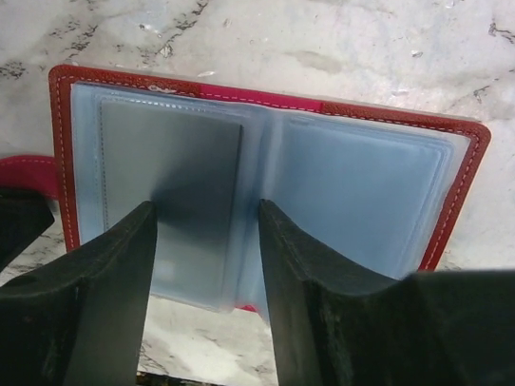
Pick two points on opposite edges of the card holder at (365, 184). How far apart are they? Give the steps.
Physical size ≈ 14.5 cm
Edge pixels: (74, 184), (432, 234)
Size in the image = sqrt((432 - 74)^2 + (234 - 184)^2) = 361 px
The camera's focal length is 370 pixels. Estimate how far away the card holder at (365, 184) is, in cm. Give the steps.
Distance from the camera = focal length * physical size / size in the image = 370 * 14.5 / 361 = 14.9 cm
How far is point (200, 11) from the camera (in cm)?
12.6
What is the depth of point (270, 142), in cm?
13.4
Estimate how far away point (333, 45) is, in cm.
12.4
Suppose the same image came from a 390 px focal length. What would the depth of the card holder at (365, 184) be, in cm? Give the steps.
Distance from the camera = focal length * physical size / size in the image = 390 * 14.5 / 361 = 15.7 cm
